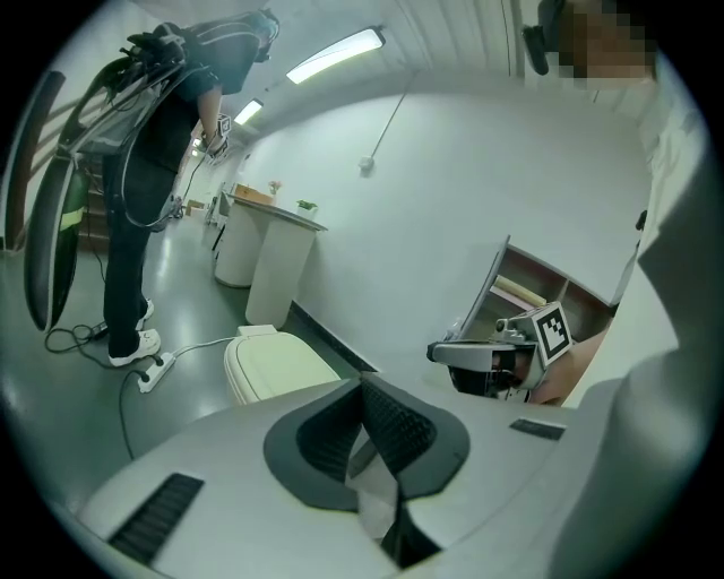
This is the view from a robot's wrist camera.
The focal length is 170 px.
Estimate the real-world distance between the point at (277,270) and the surface at (370,214).
Approximately 0.72 meters.

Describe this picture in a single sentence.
A fisheye view from a gripper shows a white-walled room with a green floor, where a person in dark clothes wears a backpack-like rig near a pale counter, and another hand-held gripper with a black-and-white square marker is on the right.

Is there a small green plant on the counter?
Yes, a small green plant sits on the counter.

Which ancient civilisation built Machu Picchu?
The Inca.

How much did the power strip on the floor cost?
The photo can't show its price.

in the picture how much farther away the surface at (326,169) is than the point at (277,270)
Approximately 0.41 meters.

Identify the one closer to the camera: the surface at (370,214) or the surface at (251,252).
The surface at (370,214).

